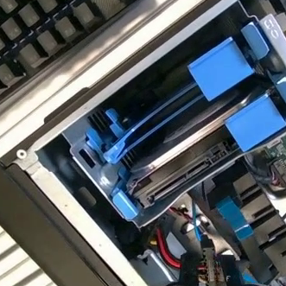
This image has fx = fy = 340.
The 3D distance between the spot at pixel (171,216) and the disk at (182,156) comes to 0.07 metres.
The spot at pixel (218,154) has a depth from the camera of 0.18 metres.
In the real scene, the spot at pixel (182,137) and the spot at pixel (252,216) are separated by 0.10 metres, point to point.
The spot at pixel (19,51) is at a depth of 0.31 metres.
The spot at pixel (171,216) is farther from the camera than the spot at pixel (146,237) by 0.05 metres.
